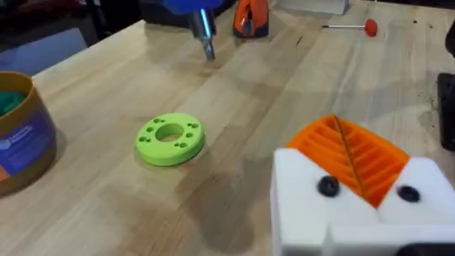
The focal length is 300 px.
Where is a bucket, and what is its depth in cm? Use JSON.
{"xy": [19, 142], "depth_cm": 33.3}
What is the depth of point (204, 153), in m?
0.404
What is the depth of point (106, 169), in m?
0.383
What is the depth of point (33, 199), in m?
0.349
